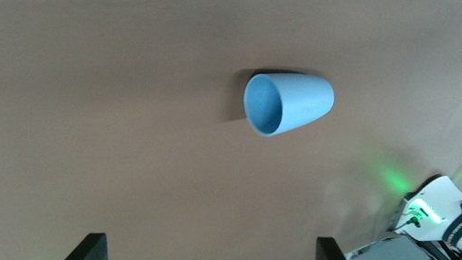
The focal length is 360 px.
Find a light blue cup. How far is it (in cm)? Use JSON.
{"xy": [309, 99], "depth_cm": 44.9}
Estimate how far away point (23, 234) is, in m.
0.44
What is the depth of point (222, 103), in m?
0.47
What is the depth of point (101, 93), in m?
0.38
